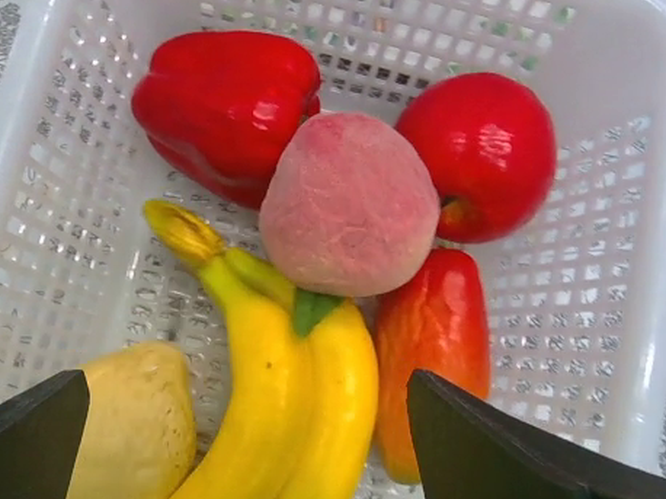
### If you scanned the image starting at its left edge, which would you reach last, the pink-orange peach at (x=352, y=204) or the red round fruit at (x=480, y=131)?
the red round fruit

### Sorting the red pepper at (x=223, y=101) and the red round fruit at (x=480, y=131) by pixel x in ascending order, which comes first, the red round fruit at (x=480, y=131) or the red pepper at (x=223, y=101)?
the red pepper

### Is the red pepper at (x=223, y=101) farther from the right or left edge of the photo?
right

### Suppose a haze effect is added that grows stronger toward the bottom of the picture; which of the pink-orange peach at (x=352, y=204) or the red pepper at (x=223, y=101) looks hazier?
the pink-orange peach

